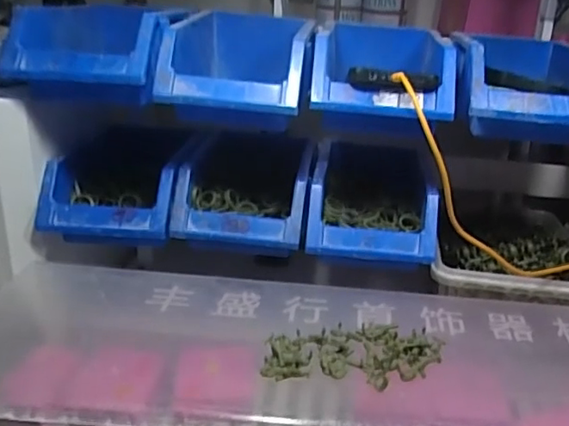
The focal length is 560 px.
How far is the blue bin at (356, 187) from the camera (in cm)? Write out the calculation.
Endpoints: (308, 202), (437, 202)
Actual size: about 13.7 cm
Size in the image = 437 - 308 = 129 px
Depth = focal length * actual size / size in the image = 560 * 13.7 / 129 = 59.5 cm
